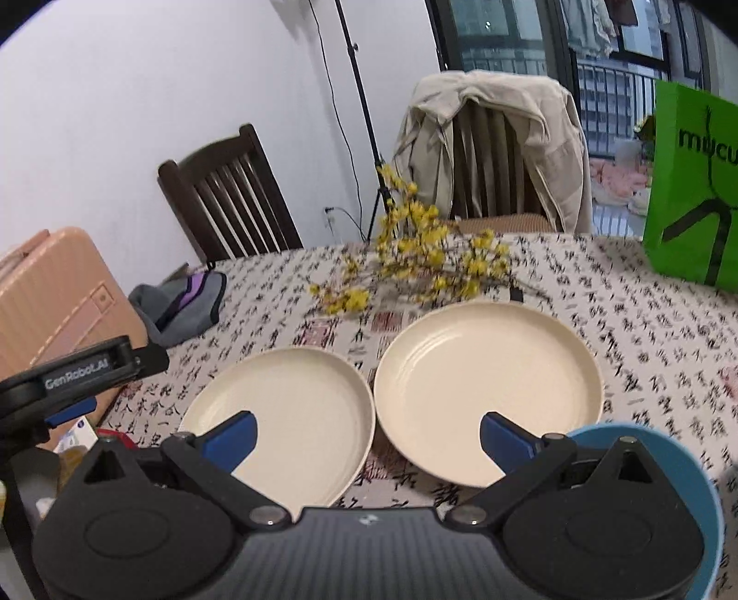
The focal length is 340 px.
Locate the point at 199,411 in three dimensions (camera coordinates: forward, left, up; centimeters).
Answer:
(32.1, 17.9, -8.2)

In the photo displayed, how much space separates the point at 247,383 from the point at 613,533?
360 mm

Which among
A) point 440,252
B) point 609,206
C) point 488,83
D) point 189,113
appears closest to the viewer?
point 440,252

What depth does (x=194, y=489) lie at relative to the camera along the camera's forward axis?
2.53 inches

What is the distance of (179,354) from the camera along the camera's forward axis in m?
0.442

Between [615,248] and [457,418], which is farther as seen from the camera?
[615,248]

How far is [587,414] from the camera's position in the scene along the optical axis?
23.7 cm

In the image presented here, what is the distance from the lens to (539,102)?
750mm

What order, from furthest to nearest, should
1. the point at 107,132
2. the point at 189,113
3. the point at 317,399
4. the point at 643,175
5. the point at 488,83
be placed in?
the point at 643,175 → the point at 488,83 → the point at 189,113 → the point at 107,132 → the point at 317,399

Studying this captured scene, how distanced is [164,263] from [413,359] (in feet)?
2.061

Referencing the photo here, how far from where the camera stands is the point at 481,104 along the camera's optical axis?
0.824m

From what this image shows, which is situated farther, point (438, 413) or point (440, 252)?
point (440, 252)

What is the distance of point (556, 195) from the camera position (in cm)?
90.6

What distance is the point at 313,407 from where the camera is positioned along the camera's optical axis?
12.88 inches

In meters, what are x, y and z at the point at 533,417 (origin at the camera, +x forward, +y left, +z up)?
(0.266, -0.140, -0.072)

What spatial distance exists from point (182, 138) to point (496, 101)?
34.66 inches

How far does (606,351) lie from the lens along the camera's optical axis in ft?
0.964

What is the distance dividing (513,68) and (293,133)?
1368 mm

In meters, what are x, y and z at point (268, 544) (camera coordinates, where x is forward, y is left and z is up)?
(0.047, 0.017, -0.035)

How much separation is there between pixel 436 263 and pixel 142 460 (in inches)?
14.70

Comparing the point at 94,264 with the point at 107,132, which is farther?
the point at 107,132

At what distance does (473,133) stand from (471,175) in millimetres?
140

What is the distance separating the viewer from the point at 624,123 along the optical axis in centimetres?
230.9
